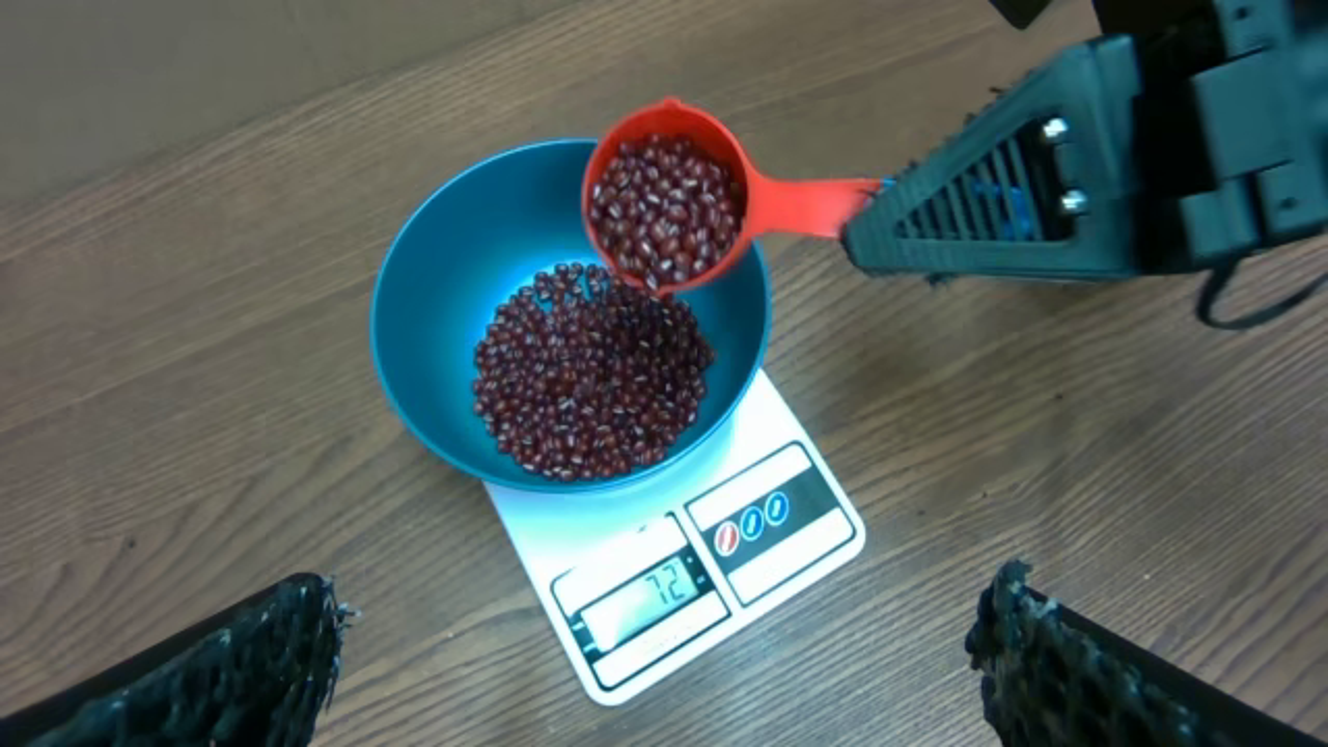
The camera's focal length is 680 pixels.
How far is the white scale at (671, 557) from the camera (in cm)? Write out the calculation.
Real span ≈ 15.1 cm
Edge pixels: (540, 600), (818, 454)
Span in the image = √((818 - 540)² + (600 - 454)²) = 314 px
Distance = focal length × real span / span in the image = 680 × 15.1 / 314 = 32.7 cm
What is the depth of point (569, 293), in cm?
35.0
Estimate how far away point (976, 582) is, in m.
0.33
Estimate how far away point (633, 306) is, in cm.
34.6
